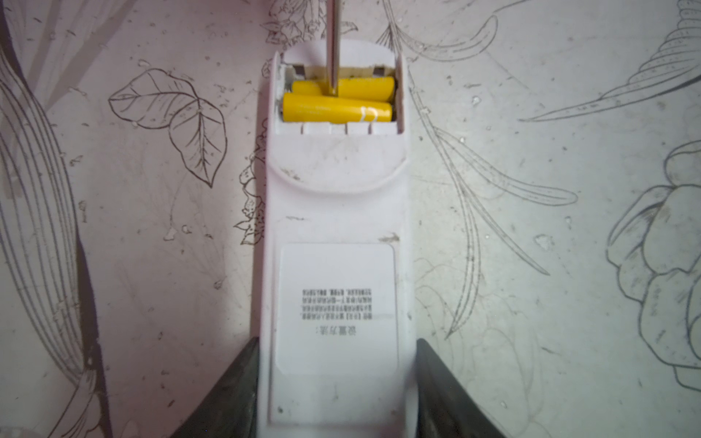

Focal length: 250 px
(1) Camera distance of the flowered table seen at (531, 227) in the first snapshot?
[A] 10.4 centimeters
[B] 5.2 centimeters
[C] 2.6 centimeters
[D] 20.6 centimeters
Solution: A
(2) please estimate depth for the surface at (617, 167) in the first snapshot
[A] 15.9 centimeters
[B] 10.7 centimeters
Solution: B
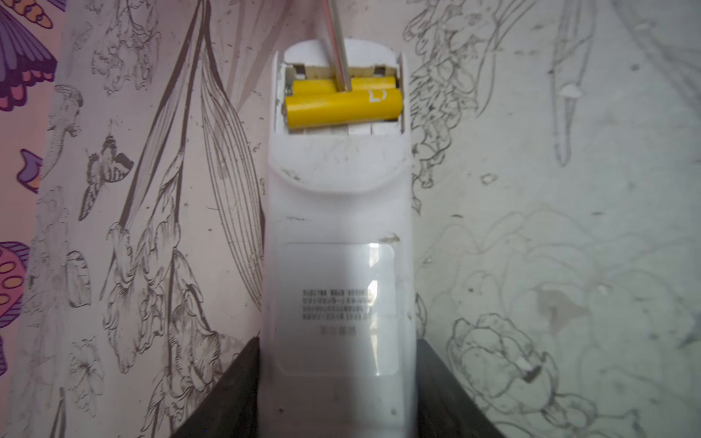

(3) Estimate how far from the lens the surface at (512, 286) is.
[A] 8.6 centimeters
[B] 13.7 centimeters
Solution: A
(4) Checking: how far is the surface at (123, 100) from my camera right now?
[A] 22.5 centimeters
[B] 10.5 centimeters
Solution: A
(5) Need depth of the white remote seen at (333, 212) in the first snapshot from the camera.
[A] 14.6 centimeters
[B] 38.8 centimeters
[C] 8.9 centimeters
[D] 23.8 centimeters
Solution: C
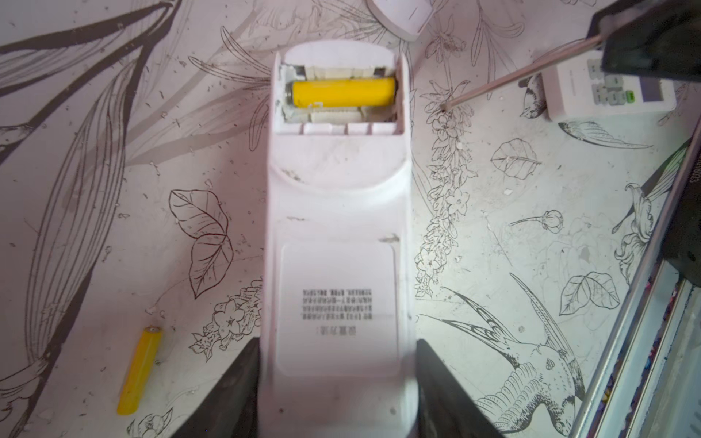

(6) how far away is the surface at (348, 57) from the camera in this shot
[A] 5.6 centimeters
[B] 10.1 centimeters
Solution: B
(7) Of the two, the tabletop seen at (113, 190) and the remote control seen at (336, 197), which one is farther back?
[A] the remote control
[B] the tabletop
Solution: B
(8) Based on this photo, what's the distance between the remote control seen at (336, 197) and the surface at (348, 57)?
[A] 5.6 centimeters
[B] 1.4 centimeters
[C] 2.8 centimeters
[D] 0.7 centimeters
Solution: A
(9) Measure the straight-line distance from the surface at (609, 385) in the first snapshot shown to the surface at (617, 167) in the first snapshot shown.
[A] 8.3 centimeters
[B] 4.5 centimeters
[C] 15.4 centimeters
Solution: A
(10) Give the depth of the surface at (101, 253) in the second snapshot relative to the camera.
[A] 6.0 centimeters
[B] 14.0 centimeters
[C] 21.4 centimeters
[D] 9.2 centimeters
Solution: C
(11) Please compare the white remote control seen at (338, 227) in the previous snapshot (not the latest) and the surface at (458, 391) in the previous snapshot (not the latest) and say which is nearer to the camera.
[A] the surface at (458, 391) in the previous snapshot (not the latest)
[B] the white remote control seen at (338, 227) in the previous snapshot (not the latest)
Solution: A
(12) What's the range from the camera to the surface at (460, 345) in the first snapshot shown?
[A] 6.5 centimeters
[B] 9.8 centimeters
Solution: B
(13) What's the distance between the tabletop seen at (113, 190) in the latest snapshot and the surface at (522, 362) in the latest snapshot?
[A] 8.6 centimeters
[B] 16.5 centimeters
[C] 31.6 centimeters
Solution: C
